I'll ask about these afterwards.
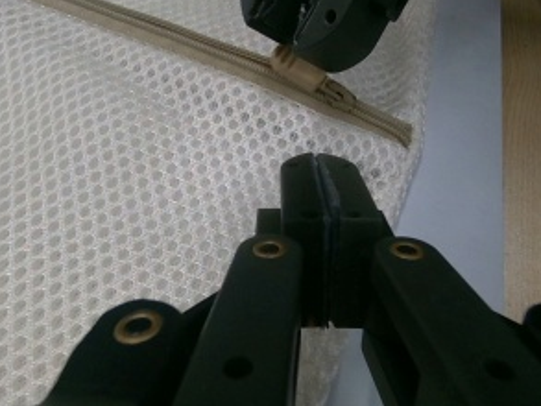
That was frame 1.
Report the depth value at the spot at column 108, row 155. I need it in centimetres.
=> 11.2 centimetres.
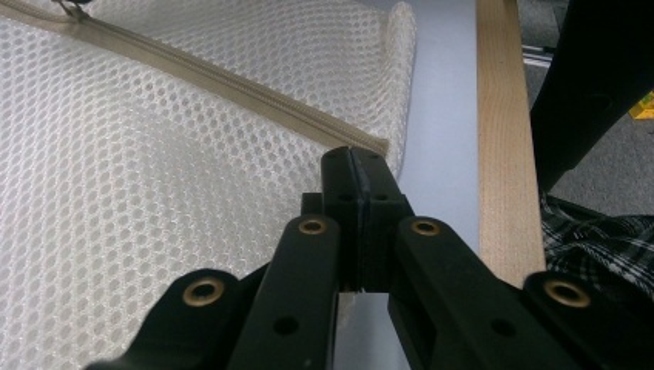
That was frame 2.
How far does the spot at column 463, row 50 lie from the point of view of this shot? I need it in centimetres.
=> 15.5 centimetres.
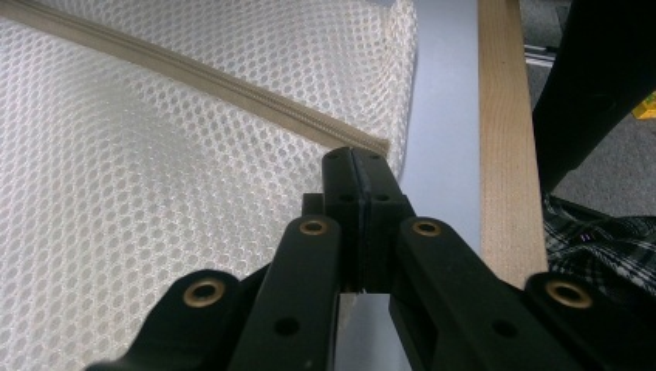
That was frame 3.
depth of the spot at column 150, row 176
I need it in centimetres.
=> 10.6 centimetres.
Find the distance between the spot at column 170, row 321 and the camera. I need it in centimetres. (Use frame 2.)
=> 5.1 centimetres.
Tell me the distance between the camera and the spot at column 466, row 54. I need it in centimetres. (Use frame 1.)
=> 14.9 centimetres.
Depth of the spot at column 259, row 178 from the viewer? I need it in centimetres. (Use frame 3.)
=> 10.6 centimetres.
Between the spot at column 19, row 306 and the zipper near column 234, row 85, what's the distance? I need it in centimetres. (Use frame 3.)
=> 9.0 centimetres.
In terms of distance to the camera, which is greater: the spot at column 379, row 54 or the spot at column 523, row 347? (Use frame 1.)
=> The spot at column 379, row 54.
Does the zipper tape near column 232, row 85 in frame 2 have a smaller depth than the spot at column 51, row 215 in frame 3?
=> No.
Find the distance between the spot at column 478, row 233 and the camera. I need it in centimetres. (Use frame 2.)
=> 11.1 centimetres.
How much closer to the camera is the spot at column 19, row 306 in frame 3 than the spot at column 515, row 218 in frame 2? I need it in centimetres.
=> 4.9 centimetres.
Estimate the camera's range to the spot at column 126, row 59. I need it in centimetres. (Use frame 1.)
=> 12.8 centimetres.
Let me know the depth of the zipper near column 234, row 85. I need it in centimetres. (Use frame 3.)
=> 12.3 centimetres.
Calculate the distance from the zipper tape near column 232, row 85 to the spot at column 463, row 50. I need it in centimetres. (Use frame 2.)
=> 10.7 centimetres.
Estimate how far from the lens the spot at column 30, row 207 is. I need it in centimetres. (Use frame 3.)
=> 9.9 centimetres.
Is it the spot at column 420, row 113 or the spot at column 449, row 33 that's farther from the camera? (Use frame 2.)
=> The spot at column 449, row 33.
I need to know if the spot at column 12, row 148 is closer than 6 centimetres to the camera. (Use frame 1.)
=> No.
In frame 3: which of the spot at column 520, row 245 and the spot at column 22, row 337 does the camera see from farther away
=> The spot at column 520, row 245.
